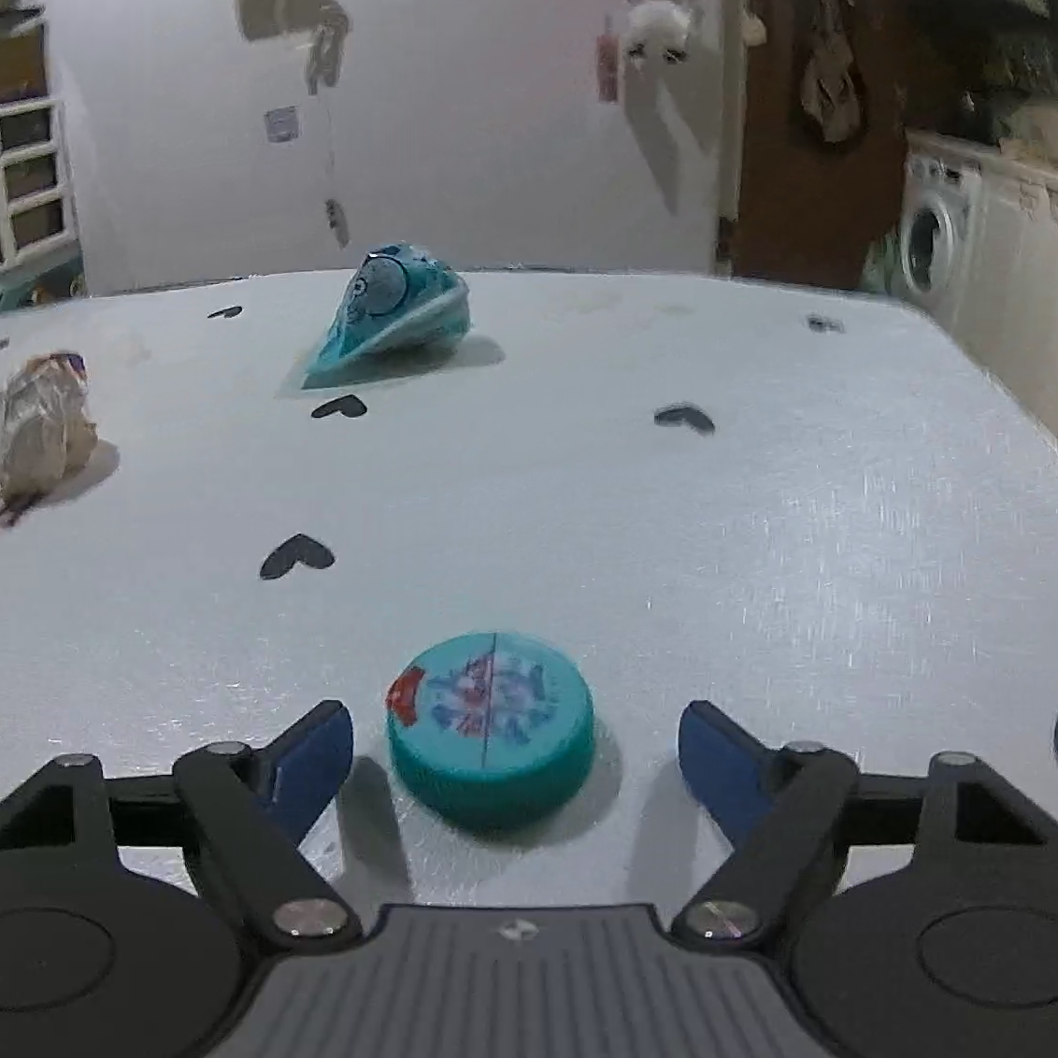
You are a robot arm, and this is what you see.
Question: What's the minimum gripper opening that fits around the round teal lid?
A: 226 mm
B: 22 mm
C: 103 mm
D: 47 mm
Answer: D: 47 mm

Question: depth check: the white table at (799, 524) vs the round teal lid, which is farther
A: the white table
B: the round teal lid
Answer: A: the white table

Question: Of the crumpled wrapper and the teal pouch, which has the smaller depth?
A: the teal pouch
B: the crumpled wrapper
Answer: B: the crumpled wrapper

